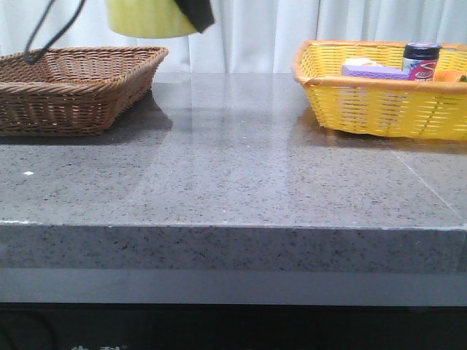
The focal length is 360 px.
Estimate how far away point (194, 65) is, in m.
0.833
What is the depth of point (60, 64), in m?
0.663
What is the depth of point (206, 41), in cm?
80.3
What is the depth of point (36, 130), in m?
0.402
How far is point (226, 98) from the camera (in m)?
0.891
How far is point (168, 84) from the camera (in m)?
0.847
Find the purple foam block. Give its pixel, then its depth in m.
(356, 71), 0.387 m
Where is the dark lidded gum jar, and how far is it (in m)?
(419, 60), 0.523 m
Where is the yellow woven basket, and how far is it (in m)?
(404, 109), 0.353 m
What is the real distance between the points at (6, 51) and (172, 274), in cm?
81.2
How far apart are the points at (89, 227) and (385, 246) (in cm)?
20.9
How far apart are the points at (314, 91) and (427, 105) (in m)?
0.109
